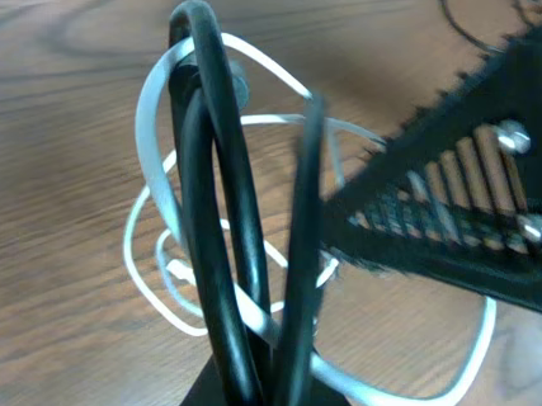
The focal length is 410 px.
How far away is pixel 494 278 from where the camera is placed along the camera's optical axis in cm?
10.1

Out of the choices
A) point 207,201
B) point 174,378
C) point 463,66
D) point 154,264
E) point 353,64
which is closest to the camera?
point 207,201

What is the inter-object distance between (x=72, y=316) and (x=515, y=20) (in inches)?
26.91

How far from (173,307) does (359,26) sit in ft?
1.25

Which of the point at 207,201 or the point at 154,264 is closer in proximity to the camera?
the point at 207,201

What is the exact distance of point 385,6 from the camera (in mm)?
512

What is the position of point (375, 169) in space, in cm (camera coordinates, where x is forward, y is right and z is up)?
(11.7, 2.9, 1.0)

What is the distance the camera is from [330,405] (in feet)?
0.20

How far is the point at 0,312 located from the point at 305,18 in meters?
0.40

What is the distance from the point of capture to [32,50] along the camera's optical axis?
0.34 meters

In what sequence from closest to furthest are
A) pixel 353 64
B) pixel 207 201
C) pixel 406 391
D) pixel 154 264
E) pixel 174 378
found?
pixel 207 201 → pixel 174 378 → pixel 154 264 → pixel 406 391 → pixel 353 64

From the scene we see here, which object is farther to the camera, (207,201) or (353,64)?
(353,64)

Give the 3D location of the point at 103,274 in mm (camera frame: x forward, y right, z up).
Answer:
(298, -122, -52)

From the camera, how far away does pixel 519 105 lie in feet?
0.29

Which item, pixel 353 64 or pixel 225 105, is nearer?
pixel 225 105

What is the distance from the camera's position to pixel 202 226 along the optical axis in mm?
73

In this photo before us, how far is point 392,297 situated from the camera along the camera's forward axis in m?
0.38

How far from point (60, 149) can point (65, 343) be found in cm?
14.6

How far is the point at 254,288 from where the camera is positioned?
0.08 meters

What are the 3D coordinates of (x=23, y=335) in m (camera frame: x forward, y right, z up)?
(0.269, -0.164, -0.088)

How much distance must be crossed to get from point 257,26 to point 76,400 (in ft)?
1.22

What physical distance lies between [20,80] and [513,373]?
20.05 inches

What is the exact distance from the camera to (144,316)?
29.8cm
